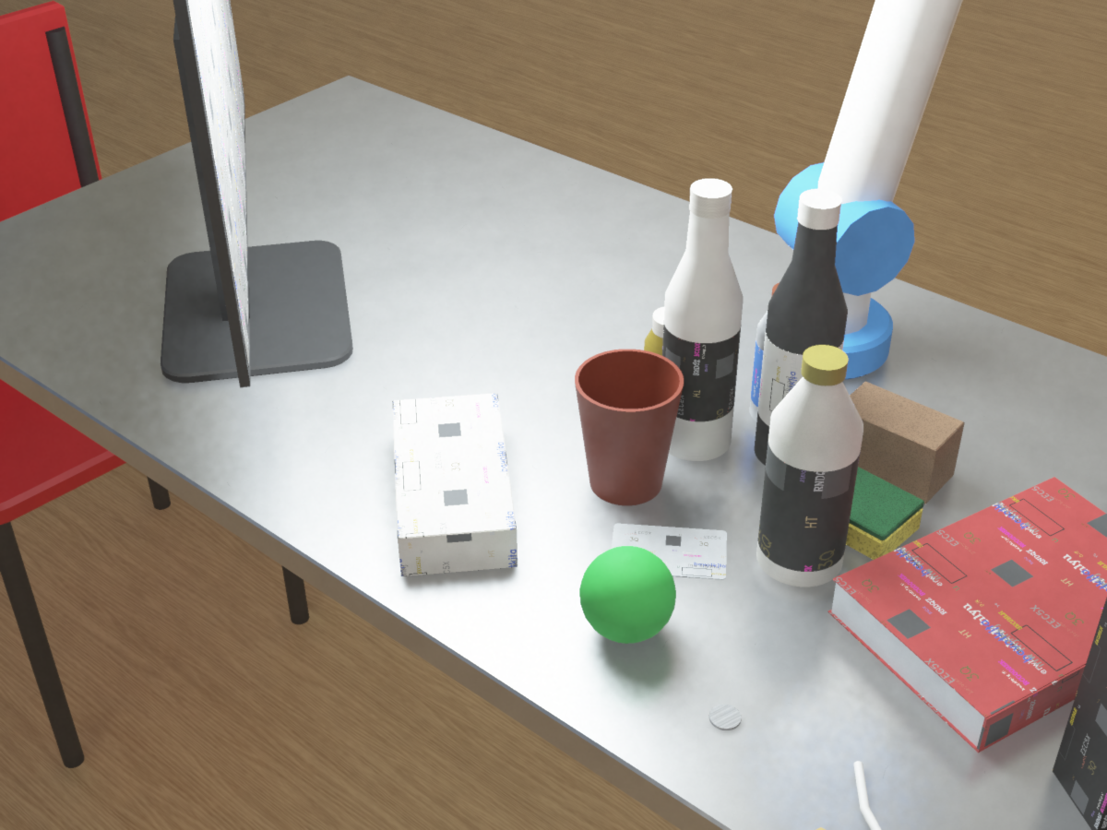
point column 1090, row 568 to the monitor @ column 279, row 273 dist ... 31.0 inches
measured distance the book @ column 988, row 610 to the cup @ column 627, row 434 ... 11.1 inches
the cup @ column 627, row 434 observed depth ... 41.0 inches
